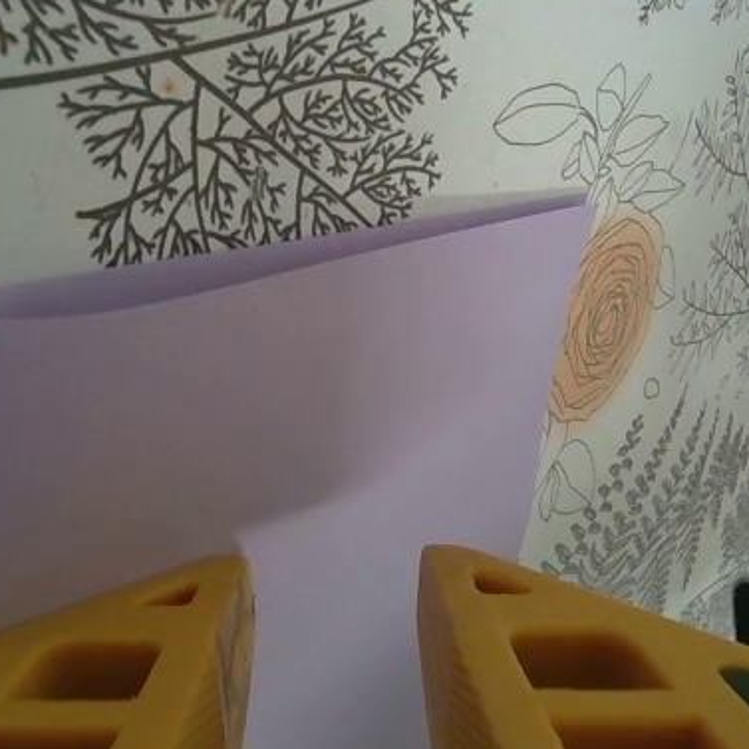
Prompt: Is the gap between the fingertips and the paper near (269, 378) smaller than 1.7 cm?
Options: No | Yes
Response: No

